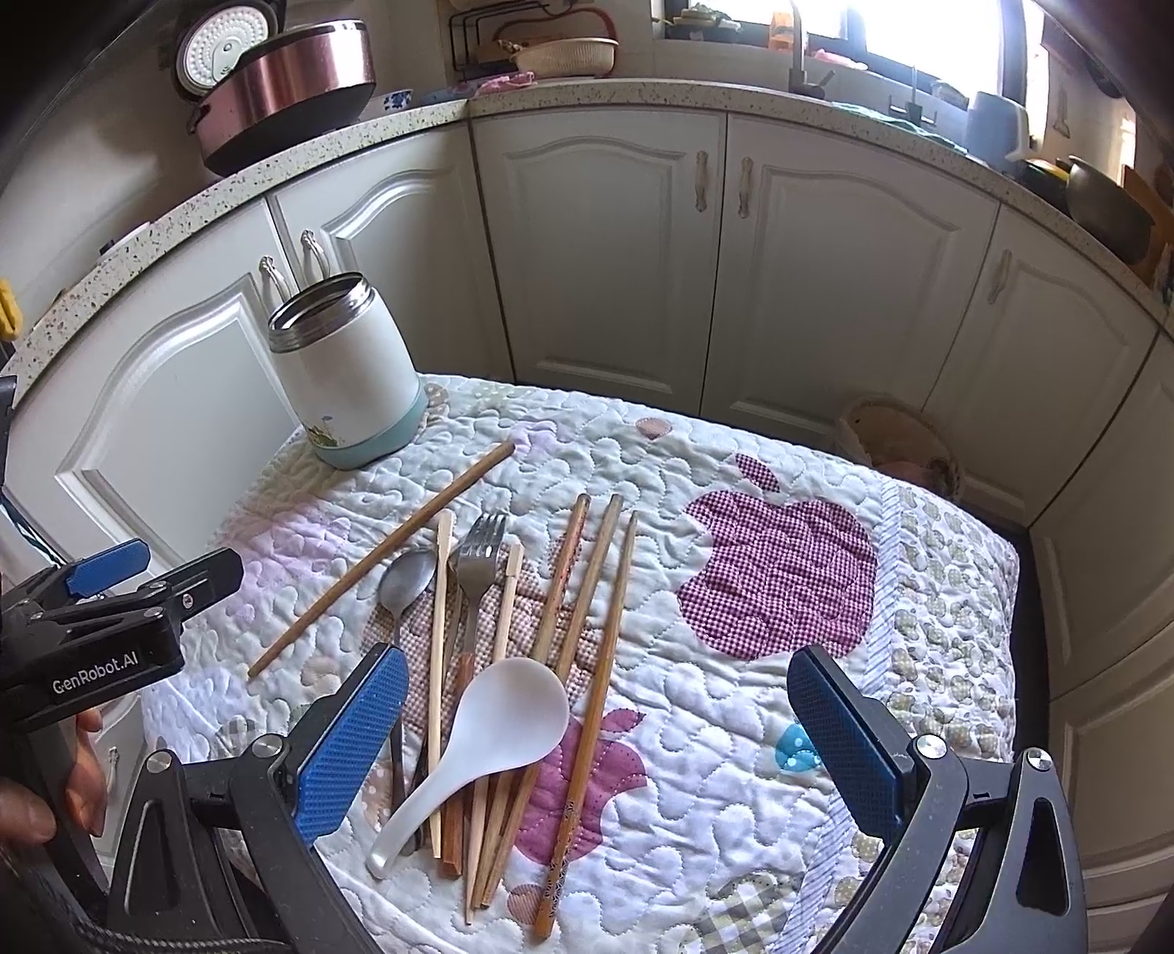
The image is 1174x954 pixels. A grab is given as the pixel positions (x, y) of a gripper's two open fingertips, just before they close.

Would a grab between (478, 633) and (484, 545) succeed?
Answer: No

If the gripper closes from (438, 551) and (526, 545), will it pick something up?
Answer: No

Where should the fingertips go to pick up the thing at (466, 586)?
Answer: [[445, 575], [517, 566]]

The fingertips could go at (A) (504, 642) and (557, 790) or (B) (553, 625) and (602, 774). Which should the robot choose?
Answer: A

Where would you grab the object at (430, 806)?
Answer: [[516, 800], [517, 644]]

